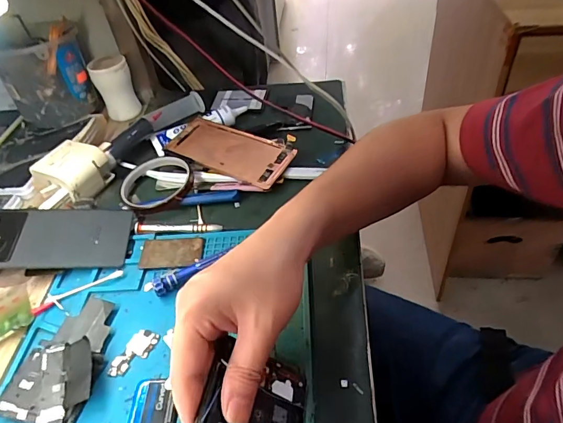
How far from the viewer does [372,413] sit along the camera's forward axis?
29.1 cm

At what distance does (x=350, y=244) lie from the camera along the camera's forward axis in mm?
391

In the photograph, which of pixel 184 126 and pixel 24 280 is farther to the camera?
pixel 184 126

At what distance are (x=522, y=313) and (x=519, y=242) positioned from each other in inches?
7.75

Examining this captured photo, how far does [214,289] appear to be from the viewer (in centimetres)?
24.3

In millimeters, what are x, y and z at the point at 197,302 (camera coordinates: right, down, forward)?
(-50, 54, 242)

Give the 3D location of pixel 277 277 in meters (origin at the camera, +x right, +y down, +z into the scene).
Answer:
(-0.002, 0.041, 0.256)

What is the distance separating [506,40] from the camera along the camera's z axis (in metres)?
0.674

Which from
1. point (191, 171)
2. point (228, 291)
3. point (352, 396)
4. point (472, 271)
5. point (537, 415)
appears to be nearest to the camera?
point (228, 291)

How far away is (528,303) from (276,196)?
994mm

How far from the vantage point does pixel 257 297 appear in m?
0.250

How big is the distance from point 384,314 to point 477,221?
0.602 meters

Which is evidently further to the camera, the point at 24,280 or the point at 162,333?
the point at 24,280

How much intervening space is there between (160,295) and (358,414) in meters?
0.195

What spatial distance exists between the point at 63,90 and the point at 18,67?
0.056 m

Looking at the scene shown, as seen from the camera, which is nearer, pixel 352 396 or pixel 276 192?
pixel 352 396

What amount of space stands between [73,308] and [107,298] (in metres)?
0.029

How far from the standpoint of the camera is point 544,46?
66.9cm

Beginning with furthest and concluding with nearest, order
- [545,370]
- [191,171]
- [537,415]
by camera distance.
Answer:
[191,171], [545,370], [537,415]

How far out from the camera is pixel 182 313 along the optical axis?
245mm

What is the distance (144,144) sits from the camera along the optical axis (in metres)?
0.551

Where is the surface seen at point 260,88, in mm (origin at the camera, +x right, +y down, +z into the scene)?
(-32, -185, 615)

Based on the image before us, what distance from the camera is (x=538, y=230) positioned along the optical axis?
106.3cm
